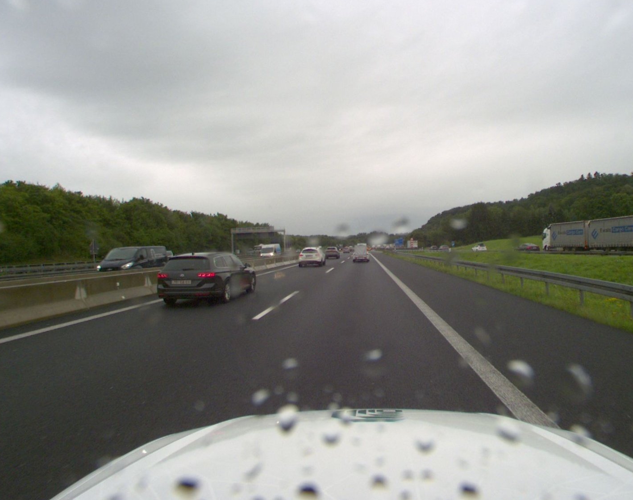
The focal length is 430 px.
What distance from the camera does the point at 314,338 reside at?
7357 millimetres

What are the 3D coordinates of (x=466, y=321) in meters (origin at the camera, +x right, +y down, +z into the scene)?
(3.05, 1.41, 8.39)

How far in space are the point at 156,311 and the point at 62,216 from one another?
72426mm

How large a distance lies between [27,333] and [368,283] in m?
11.9

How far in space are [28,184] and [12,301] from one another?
7026 centimetres

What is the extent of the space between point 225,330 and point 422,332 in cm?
367

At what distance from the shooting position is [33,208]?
67036 millimetres

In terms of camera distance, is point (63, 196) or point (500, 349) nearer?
point (500, 349)

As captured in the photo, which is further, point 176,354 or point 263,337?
point 263,337

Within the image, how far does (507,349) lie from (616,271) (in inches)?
489

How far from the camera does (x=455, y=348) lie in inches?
247

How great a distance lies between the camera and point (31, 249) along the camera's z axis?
61080 mm

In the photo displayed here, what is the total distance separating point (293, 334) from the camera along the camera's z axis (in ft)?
25.4

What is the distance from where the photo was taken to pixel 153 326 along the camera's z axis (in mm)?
9161

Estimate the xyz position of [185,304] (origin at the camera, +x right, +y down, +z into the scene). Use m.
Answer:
(-3.13, 1.31, 11.02)

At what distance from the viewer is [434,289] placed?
15.0 metres

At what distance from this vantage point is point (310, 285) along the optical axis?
17701 mm

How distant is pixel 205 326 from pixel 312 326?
211cm

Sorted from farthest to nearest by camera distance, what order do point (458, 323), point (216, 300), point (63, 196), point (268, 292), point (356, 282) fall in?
point (63, 196), point (356, 282), point (268, 292), point (216, 300), point (458, 323)

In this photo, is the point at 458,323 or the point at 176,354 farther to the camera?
the point at 458,323

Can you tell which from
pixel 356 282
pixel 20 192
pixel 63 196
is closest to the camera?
pixel 356 282

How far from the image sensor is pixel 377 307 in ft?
34.8

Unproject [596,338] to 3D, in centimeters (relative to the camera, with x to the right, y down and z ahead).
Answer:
(453, 141, 652)
